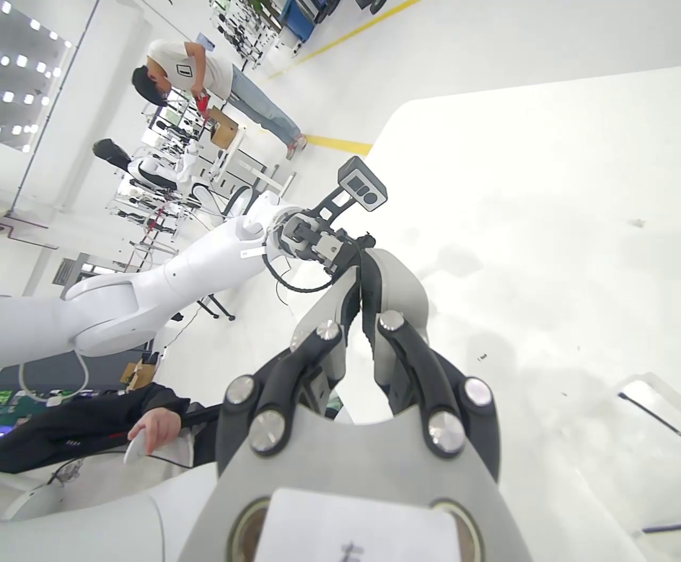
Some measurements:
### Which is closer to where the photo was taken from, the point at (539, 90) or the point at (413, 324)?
point at (413, 324)

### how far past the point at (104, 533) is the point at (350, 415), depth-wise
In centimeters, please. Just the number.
17.6

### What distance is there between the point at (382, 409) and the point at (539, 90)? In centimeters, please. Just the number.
53.8

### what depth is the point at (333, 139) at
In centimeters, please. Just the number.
236.1

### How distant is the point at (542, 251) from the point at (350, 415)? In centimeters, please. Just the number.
36.2

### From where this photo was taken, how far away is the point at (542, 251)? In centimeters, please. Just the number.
28.6

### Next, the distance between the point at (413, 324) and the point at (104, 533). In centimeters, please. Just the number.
34.5

